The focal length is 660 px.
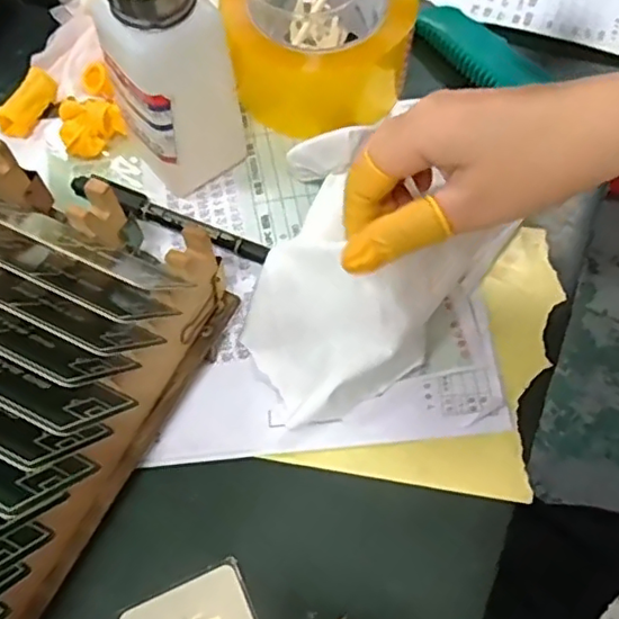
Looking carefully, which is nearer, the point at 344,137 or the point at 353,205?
the point at 353,205

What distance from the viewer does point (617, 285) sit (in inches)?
45.90

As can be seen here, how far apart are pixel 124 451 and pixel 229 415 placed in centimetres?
5.5

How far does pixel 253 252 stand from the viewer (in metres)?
0.36

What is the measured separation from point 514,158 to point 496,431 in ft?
0.43

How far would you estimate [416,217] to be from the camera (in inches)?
10.95

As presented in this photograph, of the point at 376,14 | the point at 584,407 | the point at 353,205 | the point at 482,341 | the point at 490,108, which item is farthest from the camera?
the point at 584,407

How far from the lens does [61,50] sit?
1.344 feet

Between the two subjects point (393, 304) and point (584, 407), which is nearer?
point (393, 304)

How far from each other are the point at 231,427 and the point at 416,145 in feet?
0.52

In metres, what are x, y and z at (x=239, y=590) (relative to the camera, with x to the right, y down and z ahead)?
(-0.031, 0.125, 0.288)

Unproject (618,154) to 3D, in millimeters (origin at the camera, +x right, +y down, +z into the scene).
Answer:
(120, -60, 257)

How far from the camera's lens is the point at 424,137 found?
279 mm

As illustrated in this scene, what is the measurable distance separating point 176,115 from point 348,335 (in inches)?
5.53

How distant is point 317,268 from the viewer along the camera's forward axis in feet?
1.07

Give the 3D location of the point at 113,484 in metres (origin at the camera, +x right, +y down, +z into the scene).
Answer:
(-0.088, 0.079, 0.292)

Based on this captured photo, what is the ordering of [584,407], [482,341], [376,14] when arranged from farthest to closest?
[584,407]
[376,14]
[482,341]

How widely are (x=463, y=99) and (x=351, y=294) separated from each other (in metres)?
0.10

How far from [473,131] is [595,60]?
21.0cm

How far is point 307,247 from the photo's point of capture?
1.070ft

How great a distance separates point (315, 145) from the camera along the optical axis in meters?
0.35

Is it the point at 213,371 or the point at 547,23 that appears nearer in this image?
the point at 213,371

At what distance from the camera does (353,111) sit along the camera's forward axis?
0.40m
